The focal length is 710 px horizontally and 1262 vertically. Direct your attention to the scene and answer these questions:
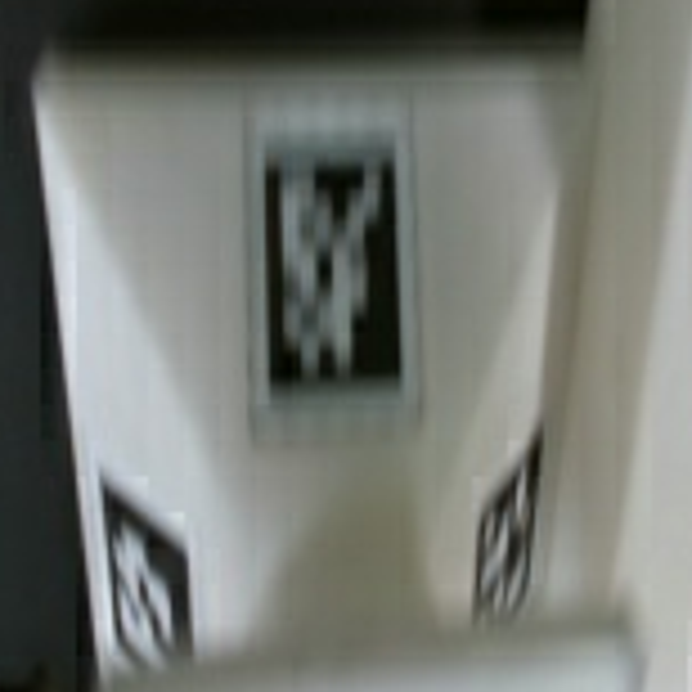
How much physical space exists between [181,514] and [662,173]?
0.261 feet

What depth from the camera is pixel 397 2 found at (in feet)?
0.373

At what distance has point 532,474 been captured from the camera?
0.421ft

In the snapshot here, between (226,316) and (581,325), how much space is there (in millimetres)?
59

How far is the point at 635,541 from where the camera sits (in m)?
0.108

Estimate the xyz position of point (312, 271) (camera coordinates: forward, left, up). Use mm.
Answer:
(114, 5, 7)

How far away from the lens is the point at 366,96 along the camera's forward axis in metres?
0.112

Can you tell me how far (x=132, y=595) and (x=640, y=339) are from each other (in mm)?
81

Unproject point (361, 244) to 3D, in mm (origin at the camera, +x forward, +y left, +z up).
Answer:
(114, -3, 9)

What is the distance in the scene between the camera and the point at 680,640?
11.5 cm

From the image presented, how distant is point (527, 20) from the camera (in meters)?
0.117

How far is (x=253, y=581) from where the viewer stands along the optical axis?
0.381ft

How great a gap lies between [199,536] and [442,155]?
2.11 inches

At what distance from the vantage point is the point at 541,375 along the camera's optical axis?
0.124 m

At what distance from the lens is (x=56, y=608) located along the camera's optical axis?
0.135 meters

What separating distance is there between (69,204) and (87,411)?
0.020 metres

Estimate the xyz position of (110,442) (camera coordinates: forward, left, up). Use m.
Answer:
(0.118, 0.039, -0.009)
